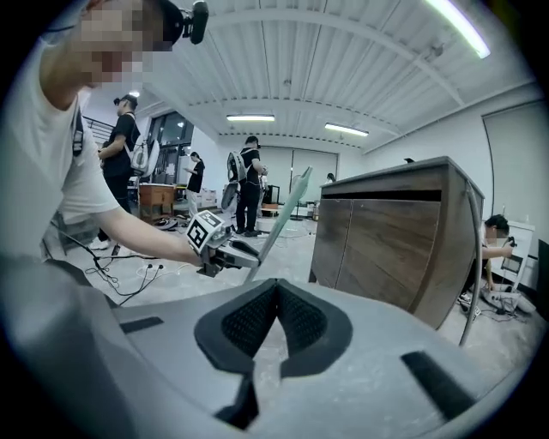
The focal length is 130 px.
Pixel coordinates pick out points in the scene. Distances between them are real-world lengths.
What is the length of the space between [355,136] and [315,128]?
4.671 feet

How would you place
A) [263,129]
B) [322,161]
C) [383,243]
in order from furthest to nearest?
[322,161], [263,129], [383,243]

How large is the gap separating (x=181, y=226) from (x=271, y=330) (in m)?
2.39

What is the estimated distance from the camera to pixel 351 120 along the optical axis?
2557mm

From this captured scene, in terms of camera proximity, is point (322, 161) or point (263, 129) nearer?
point (263, 129)

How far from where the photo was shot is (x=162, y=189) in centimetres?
206.0

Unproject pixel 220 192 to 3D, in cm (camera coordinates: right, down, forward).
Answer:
(-211.0, -86.5, 472.6)

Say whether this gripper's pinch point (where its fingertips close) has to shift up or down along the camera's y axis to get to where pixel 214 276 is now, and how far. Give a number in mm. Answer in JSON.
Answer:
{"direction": "down", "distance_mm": 112}

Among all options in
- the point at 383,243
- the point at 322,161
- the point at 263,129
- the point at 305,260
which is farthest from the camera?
the point at 322,161

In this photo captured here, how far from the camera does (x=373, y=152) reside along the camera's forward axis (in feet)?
12.36

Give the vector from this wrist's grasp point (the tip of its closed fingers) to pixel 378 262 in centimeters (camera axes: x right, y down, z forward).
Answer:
(32.7, 9.6, 22.1)

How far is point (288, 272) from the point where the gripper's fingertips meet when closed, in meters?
1.12

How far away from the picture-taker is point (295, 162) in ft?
15.39

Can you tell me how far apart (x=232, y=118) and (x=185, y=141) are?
373.7 cm

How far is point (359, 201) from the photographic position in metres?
0.47

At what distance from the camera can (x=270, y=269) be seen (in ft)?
3.73

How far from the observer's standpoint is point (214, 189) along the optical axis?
4707mm

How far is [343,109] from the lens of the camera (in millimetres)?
2363

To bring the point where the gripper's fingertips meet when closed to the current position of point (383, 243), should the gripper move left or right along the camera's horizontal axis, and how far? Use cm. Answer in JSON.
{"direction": "right", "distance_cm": 33.2}

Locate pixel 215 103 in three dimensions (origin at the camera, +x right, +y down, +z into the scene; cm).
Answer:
(-151.0, -281.3, 248.5)

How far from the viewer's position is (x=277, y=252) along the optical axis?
5.075 ft

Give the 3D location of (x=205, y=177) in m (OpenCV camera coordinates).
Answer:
(-2.768, -1.461, 4.641)

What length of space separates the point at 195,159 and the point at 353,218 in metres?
3.13

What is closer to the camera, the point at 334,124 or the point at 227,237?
the point at 227,237

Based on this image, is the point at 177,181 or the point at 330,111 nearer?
the point at 330,111

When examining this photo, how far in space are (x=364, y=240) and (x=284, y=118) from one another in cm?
402.9

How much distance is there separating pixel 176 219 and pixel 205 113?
3081 millimetres
